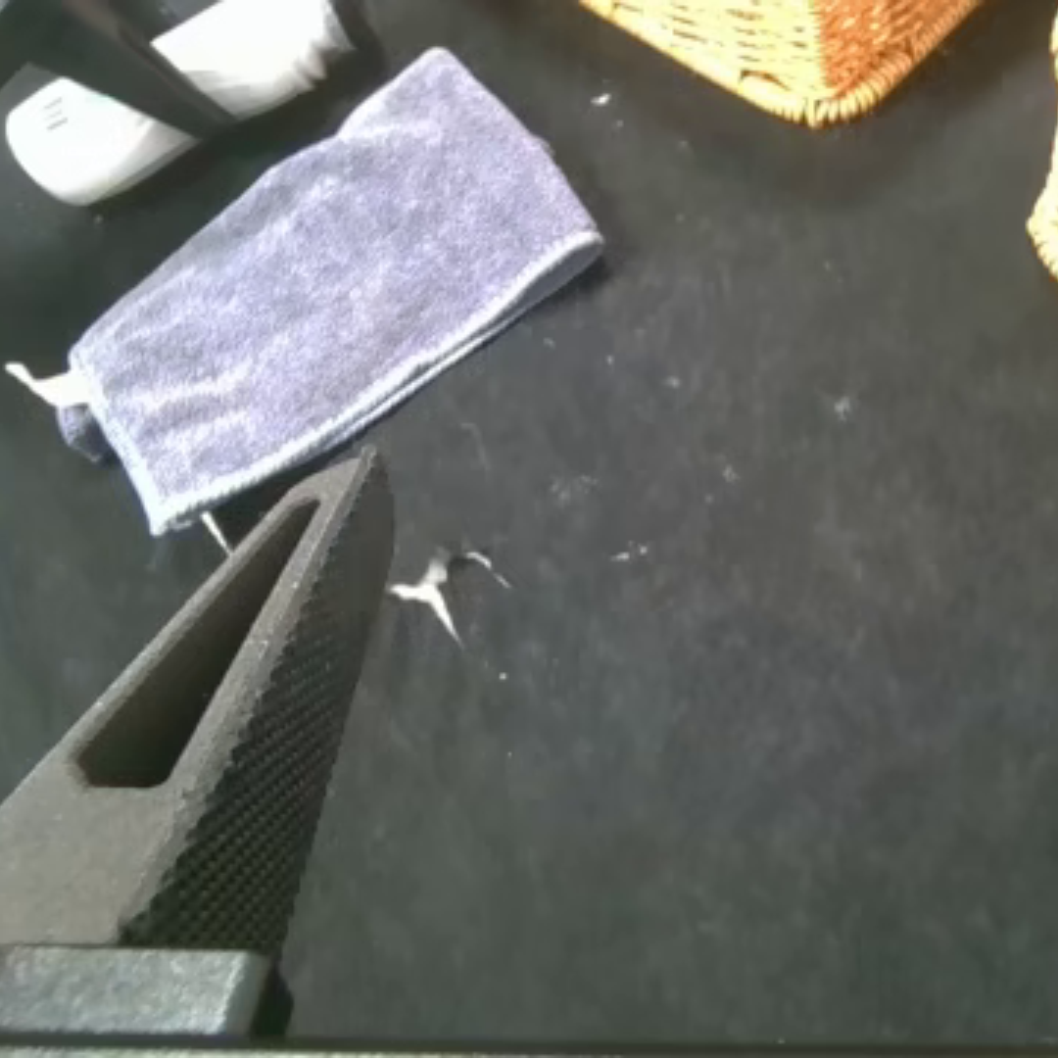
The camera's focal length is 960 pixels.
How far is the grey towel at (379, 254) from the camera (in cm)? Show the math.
Physical span ≈ 17.0 cm
Endpoints: (116, 452), (535, 138)
Span in the image = √((535 - 116)² + (452 - 138)²) = 524 px
Depth = focal length × physical span / span in the image = 960 × 17.0 / 524 = 31.1 cm
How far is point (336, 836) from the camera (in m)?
0.262
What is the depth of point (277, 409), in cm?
30.9
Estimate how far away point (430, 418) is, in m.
0.309
